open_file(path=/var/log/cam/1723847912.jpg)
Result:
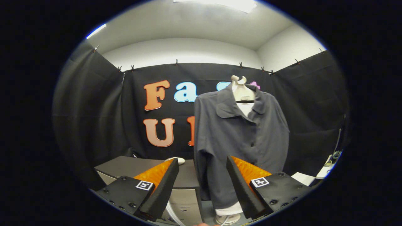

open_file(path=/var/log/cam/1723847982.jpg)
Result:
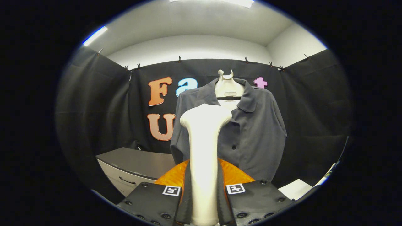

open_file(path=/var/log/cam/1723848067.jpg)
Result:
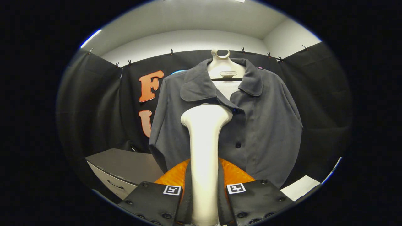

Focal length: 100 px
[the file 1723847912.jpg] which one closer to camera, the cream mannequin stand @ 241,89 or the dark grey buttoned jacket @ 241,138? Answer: The dark grey buttoned jacket.
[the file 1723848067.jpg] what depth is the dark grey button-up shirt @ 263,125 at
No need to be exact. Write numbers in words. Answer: Twenty-four centimetres.
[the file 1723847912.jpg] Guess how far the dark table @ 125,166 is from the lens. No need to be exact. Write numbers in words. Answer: Thirty-eight centimetres.
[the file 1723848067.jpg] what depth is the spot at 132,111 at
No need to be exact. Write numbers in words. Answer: Ninety-four centimetres.
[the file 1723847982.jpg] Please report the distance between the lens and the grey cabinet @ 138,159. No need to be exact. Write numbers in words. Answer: Forty-six centimetres.
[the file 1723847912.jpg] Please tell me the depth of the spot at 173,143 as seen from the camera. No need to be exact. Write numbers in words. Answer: Ninety-six centimetres.
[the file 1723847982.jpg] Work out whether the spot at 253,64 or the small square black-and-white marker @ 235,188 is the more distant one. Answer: The spot at 253,64.
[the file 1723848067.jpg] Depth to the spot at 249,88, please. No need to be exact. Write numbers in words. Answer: Twenty-four centimetres.
